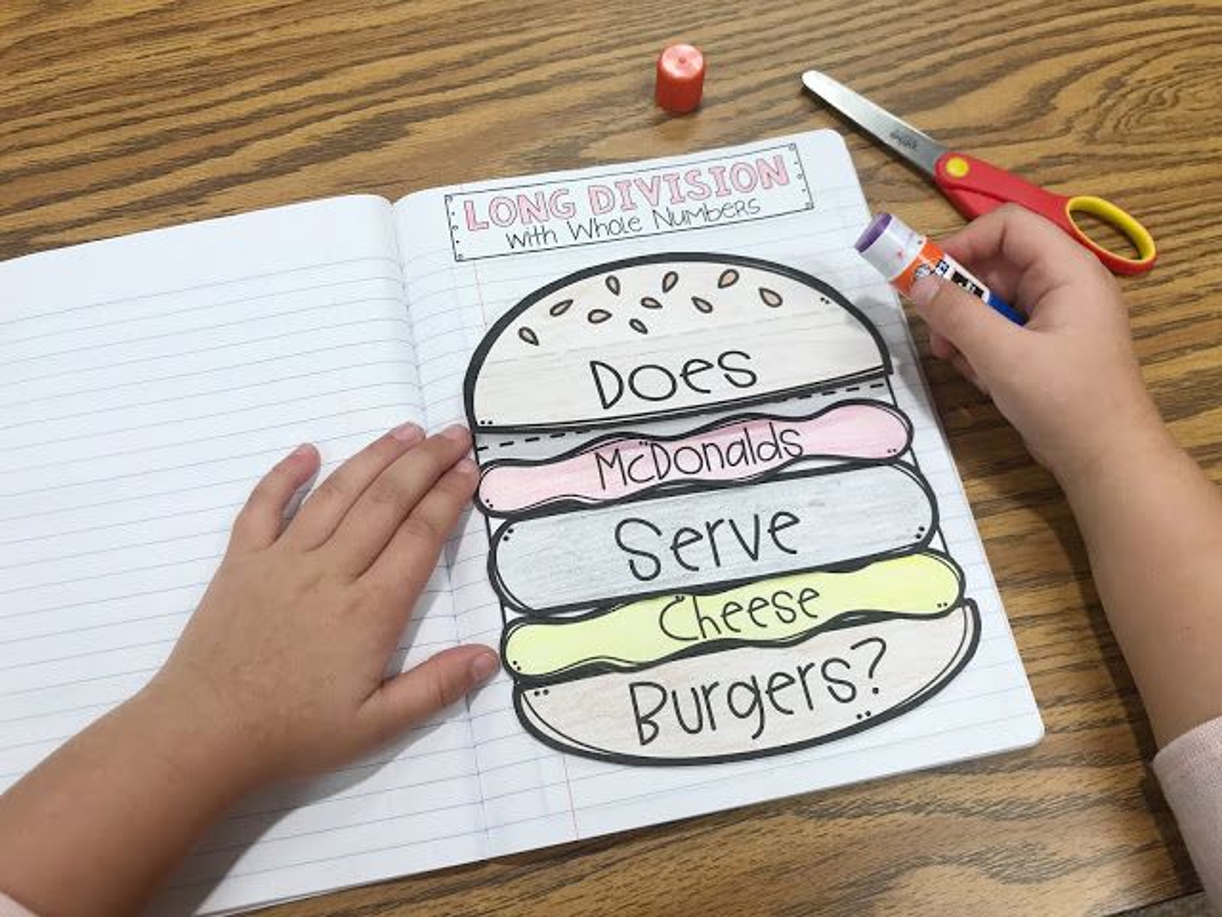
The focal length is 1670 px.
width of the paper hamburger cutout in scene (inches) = 7
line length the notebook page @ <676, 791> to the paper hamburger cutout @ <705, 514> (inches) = 4
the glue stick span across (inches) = 1
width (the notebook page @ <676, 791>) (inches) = 7
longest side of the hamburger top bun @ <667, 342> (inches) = 6
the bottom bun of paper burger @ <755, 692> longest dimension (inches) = 6
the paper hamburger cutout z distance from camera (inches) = 24
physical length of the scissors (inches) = 6
